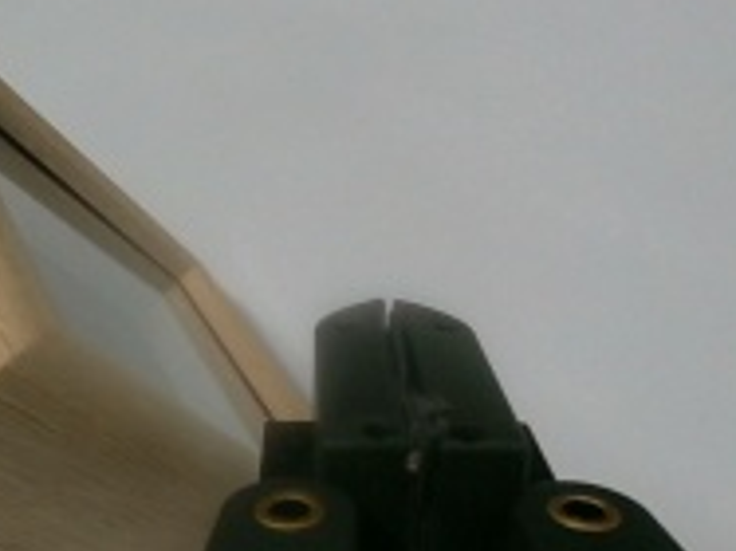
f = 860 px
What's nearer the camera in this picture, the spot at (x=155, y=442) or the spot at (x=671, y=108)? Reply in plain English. The closer one is the spot at (x=155, y=442).
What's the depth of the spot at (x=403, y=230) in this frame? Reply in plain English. Somewhere near 25.5 centimeters.
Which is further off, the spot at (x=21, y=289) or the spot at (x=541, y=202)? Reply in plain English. The spot at (x=541, y=202) is more distant.
